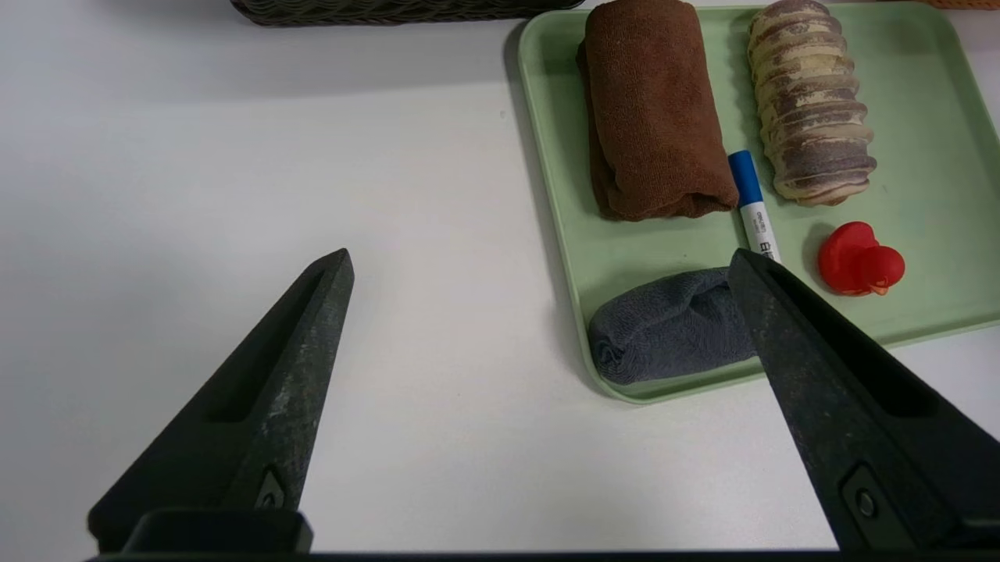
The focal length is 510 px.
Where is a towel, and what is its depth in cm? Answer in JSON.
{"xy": [661, 176], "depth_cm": 28.6}
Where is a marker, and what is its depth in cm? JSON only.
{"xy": [758, 229], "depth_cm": 33.6}
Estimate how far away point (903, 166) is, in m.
0.388
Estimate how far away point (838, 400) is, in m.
0.080
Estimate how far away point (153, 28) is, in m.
0.305
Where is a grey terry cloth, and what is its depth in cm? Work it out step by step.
Location: (668, 330)
Opposite edges: (653, 282), (680, 375)
Apparent span = sqrt((680 - 653)^2 + (375 - 282)^2) = 97 px
Real span ≈ 5.4 cm
Distance from the camera = focal length * real span / apparent span = 510 * 5.4 / 97 = 28.4 cm
